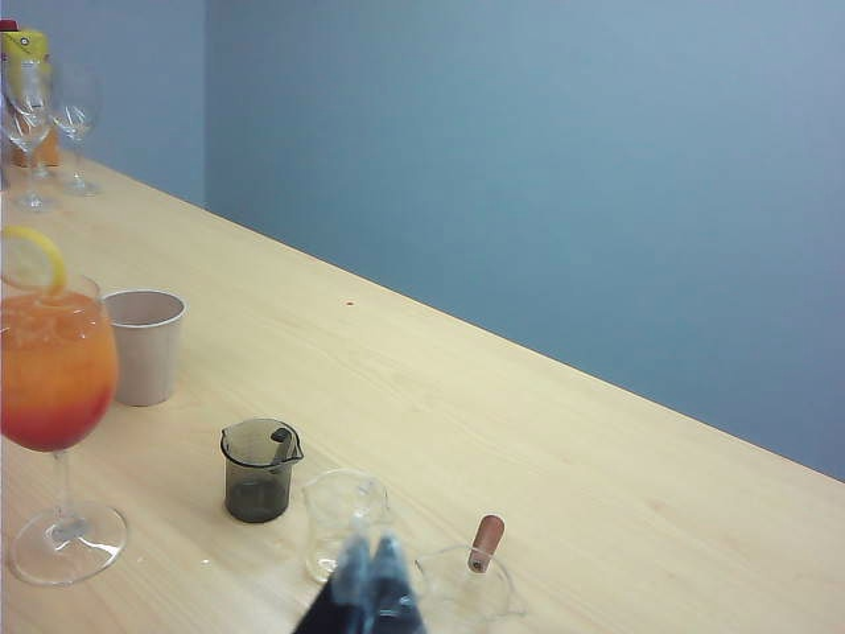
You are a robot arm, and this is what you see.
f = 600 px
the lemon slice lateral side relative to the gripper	left
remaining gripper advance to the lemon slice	10.0 inches
